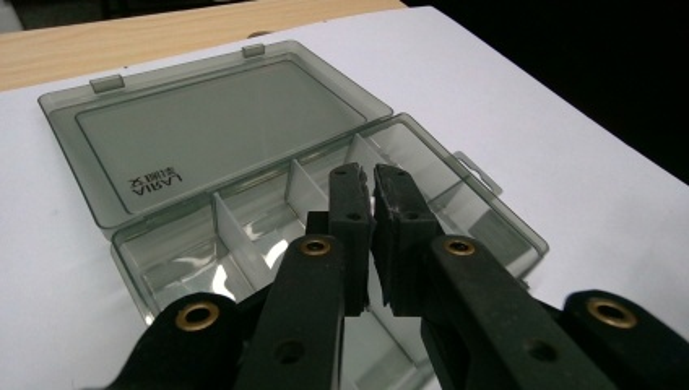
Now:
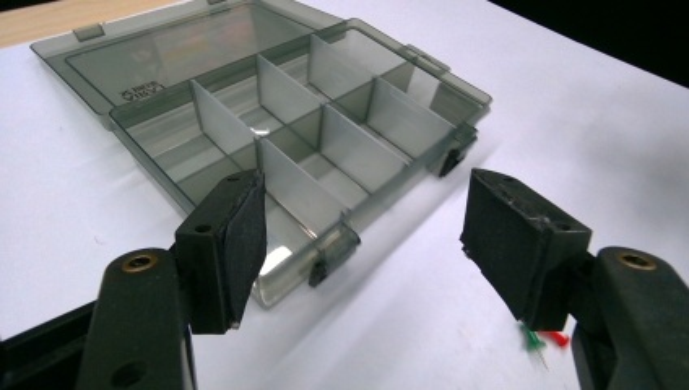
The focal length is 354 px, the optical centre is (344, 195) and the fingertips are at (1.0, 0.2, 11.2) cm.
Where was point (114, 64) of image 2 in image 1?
[130, 132]
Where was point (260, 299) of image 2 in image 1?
out of view
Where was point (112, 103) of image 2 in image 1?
[120, 197]
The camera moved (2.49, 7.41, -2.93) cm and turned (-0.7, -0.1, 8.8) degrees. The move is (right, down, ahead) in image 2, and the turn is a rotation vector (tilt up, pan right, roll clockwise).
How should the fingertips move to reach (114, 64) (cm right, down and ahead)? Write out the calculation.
Same point in image 1: (130, 132)
Lens distortion: small
With the camera's turn undone = (130, 132) rotated by (0.7, 0.1, -8.8) degrees = (123, 161)
Disparity in y = 161 - 64 = 97 px
Pixels from centre = 161 - 195 = -34 px
Depth = (focal length * move down - pixels from centre * move ahead) / disparity = (354 * 7.41 - (-34) * (-2.93)) / 97 = (2623.14 - 99.62) / 97 = 2523.52 / 97 = 26.0 cm
Right of the camera ≈ -17.1 cm
Down from the camera ≈ -9.7 cm
From the fingertips = (right, down, depth) - fingertips = (-17.1, -9.7, 26.0) - (1.0, 0.2, 11.2) = (-18.1, -9.9, 14.8) cm
Would closing now pinch that exact spot? no
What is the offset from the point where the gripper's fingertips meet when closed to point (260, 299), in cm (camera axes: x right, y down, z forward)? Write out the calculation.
Same point in image 1: out of view, so can't triangulate
Depth ≈ 16.3 cm
Right of the camera = (x - centre x) * depth / focal length = (260 - 344) * 16.3 / 354 = -3.9 cm
Down from the camera = (y - centre y) * depth / focal length = (299 - 195) * 16.3 / 354 = 4.8 cm
From the fingertips = (right, down, depth) - fingertips = (-3.9, 4.8, 16.3) - (1.0, 0.2, 11.2) = (-4.9, 4.6, 5.1) cm
Would closing now pinch that exact spot? no
